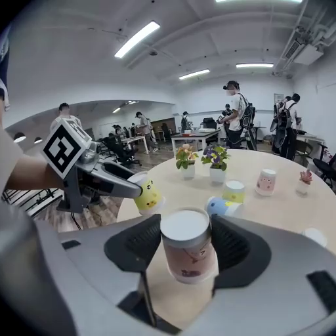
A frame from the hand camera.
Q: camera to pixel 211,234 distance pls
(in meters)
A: 0.08 m
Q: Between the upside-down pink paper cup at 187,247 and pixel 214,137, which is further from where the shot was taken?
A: pixel 214,137
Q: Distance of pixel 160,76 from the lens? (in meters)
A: 3.60 m
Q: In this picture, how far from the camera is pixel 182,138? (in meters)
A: 1.90 m
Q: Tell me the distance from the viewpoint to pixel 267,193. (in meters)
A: 0.23 m
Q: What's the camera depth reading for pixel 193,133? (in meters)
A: 1.95 m
